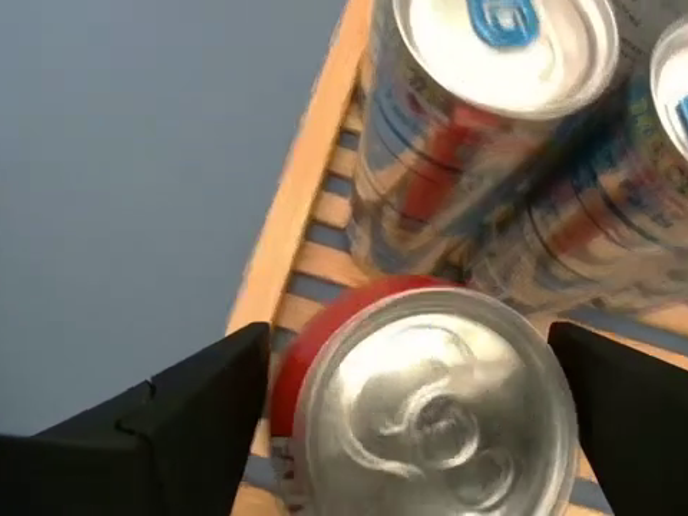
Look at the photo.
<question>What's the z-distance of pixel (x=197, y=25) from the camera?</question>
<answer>23.3 centimetres, roughly.</answer>
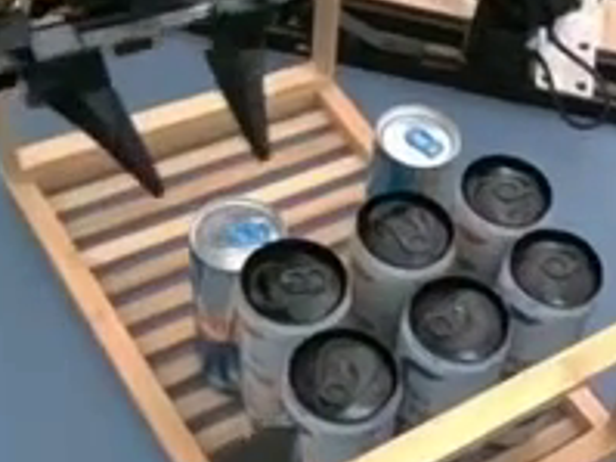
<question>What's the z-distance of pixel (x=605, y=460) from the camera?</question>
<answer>62.0 centimetres, roughly.</answer>
